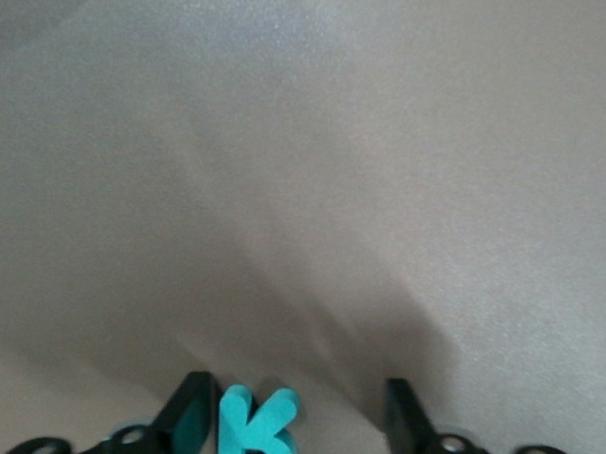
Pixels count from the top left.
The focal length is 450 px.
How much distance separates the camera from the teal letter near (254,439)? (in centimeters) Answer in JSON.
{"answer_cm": 14.4}
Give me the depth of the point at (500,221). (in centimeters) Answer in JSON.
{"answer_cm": 13.8}
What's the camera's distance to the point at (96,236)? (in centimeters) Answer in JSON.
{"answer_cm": 15.1}
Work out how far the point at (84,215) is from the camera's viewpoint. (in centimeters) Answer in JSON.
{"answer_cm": 15.1}
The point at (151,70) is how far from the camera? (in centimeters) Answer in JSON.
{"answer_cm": 14.4}
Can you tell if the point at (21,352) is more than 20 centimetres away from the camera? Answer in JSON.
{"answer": false}
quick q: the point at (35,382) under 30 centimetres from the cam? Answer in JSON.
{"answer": true}
